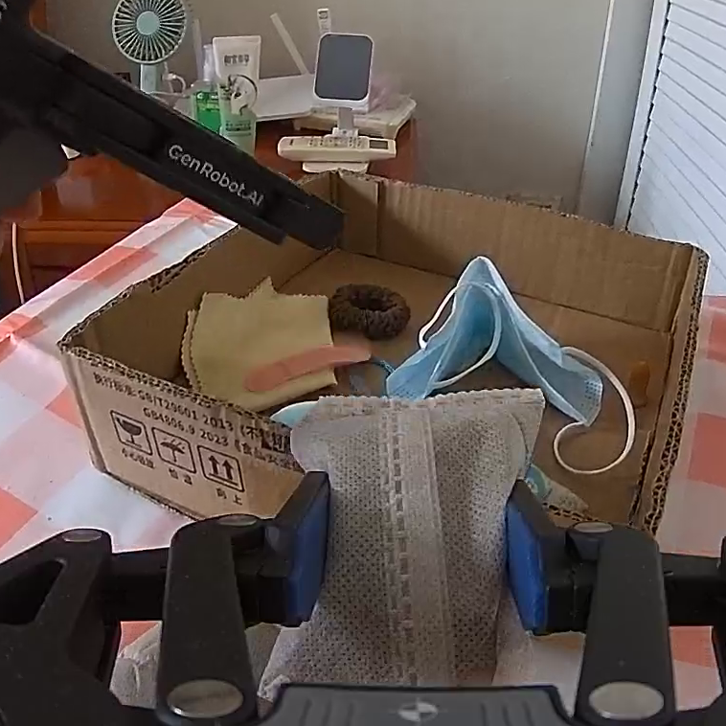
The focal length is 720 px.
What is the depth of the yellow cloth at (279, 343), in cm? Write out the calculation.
Actual size ≈ 7.8 cm
Edges: (186, 354), (331, 337)
Apparent size = sqrt((331 - 186)^2 + (354 - 337)^2) = 146 px
Depth = focal length * actual size / apparent size = 720 * 7.8 / 146 = 38.5 cm
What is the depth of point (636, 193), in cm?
99.9
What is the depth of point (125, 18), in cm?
75.1
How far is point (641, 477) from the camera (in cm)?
28.3
